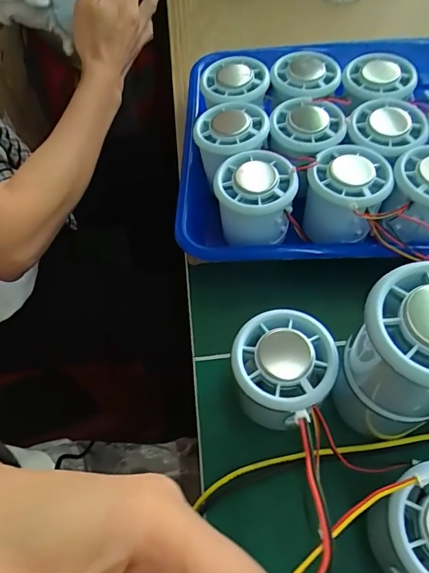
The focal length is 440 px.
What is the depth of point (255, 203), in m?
0.294
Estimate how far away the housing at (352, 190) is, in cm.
31.6
